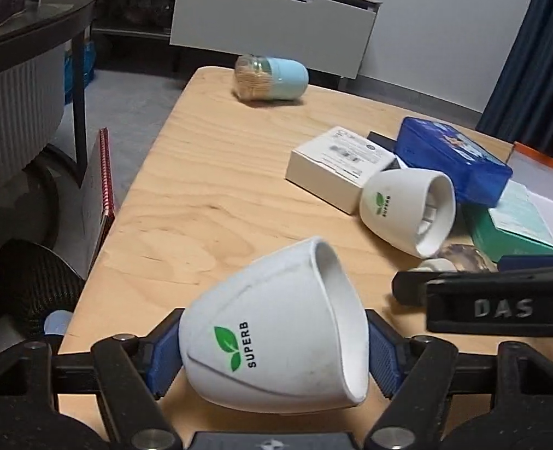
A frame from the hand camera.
The wooden table at (222,190) nearer to the lens than pixel (343,81)? Answer yes or no.
Yes.
For my depth test, please say which of pixel (133,253) and pixel (496,218) is the farther object.
Pixel (496,218).
Please tell me the depth of pixel (490,282) as seen from the camera. (Unit: m)
About 0.132m.
What is the Euclidean distance between the wooden table at (222,190) and pixel (490,282) in m?
About 0.186m.
is the camera less than 0.5m away from pixel (105,263)
Answer yes or no.
Yes.
what is distance of pixel (526,154) to the camera
(Unit: m)
About 0.368m.
How far into the scene is pixel (106,323), counting from the camera in m?
About 0.174m.
